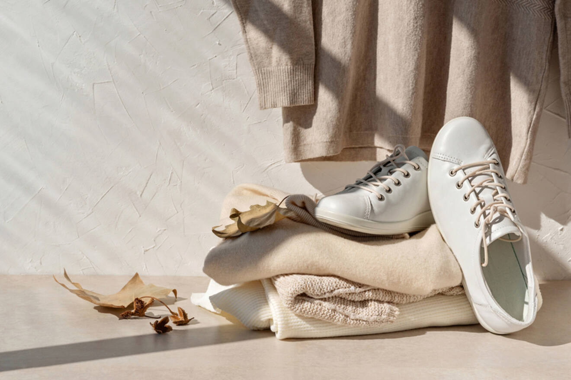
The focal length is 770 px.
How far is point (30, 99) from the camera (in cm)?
118.1
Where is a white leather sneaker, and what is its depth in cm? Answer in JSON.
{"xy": [481, 225], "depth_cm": 97.8}
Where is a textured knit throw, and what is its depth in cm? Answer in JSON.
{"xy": [344, 299], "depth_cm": 96.5}
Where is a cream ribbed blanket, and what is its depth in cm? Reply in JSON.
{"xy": [290, 324], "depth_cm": 95.3}
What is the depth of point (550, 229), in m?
1.224
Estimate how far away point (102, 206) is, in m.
1.211
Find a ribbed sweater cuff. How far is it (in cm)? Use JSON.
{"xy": [285, 86], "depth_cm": 109.6}
